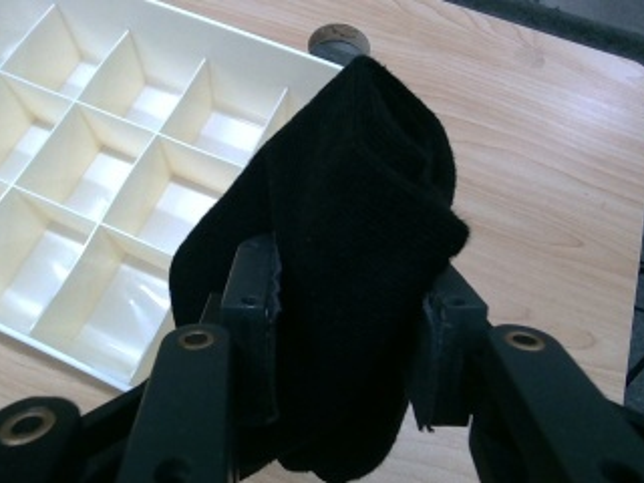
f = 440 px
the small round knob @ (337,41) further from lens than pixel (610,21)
No
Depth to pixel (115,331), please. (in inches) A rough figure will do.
10 inches
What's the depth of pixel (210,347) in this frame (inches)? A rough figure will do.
3 inches
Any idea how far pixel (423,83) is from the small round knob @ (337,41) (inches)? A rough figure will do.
3 inches
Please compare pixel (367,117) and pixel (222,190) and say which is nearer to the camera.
Pixel (367,117)
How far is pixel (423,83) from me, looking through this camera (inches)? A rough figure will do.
14 inches
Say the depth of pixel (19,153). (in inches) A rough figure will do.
12 inches
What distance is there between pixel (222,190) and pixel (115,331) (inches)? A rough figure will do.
4 inches
